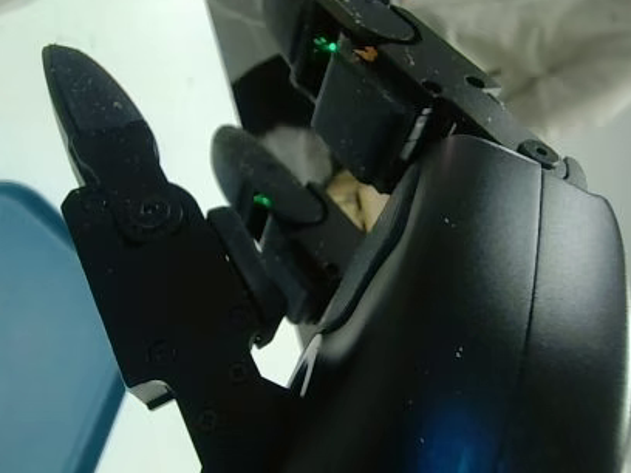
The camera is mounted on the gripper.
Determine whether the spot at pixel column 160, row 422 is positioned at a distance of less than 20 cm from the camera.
No
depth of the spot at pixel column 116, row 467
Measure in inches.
13.2 in
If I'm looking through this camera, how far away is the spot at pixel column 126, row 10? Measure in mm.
391 mm
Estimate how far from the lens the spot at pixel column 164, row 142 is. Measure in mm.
419 mm
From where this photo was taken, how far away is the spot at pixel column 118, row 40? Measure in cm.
37.8 cm
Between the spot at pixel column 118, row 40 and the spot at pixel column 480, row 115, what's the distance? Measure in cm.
37.6 cm
